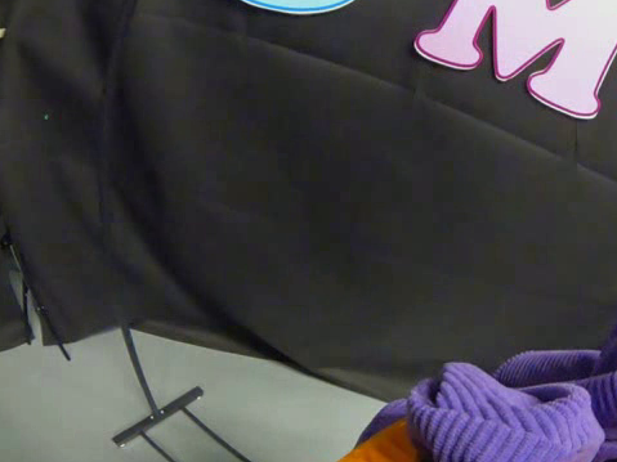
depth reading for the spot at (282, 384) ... 102.5 cm
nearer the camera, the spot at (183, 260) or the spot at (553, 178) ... The spot at (553, 178)
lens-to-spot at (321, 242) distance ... 77.0 cm
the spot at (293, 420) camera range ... 93.4 cm
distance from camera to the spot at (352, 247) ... 75.6 cm
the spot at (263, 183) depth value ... 73.4 cm
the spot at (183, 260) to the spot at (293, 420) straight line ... 49.8 cm
